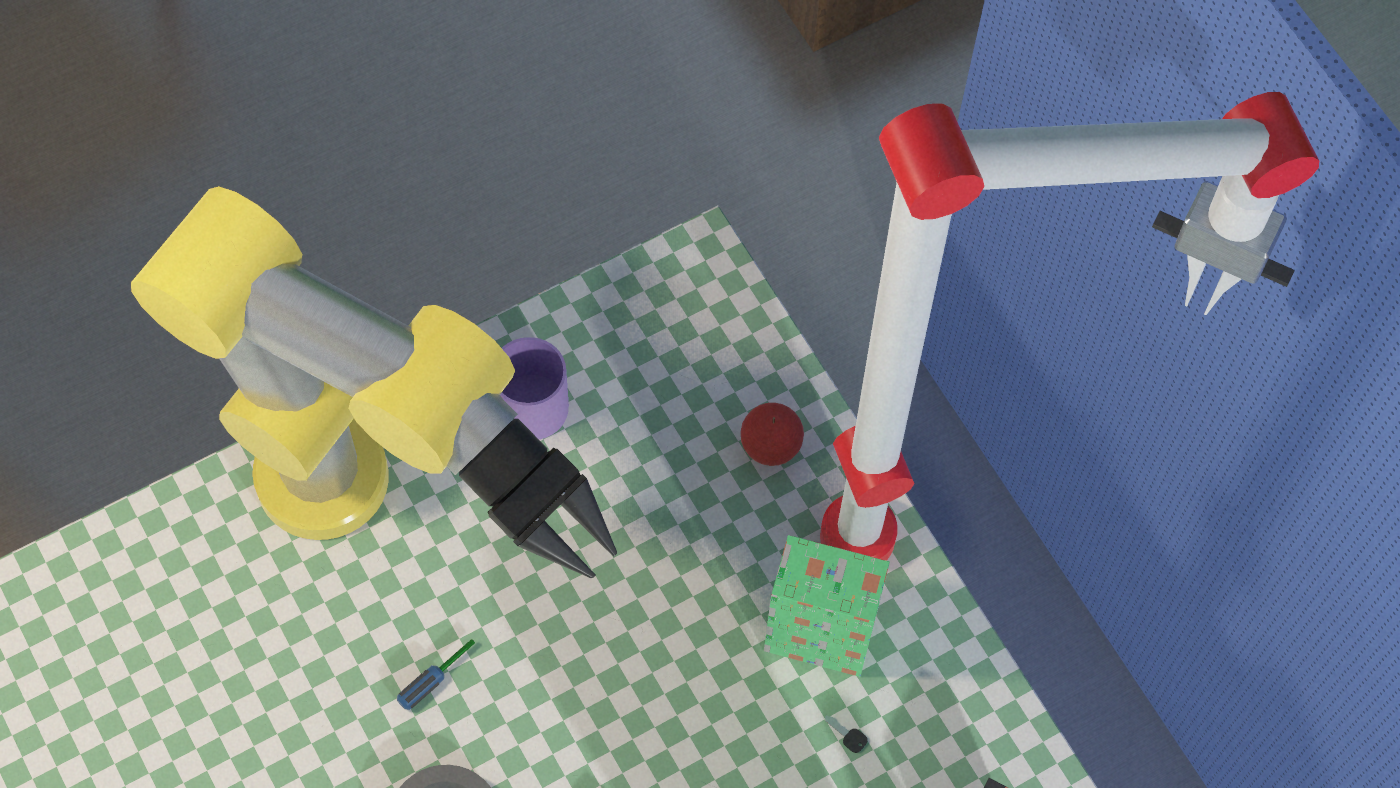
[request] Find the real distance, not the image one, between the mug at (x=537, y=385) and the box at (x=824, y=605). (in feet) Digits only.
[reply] 1.5
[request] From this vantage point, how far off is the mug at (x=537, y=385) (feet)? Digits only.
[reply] 8.4
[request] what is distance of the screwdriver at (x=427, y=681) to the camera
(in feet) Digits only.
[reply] 7.9
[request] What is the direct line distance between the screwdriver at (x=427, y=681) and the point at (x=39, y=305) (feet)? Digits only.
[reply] 4.0
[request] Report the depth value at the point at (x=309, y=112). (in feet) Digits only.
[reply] 11.5
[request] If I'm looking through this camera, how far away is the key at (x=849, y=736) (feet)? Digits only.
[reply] 7.9
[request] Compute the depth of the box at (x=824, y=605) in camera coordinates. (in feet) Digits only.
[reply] 7.5
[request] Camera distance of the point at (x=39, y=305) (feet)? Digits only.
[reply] 11.0
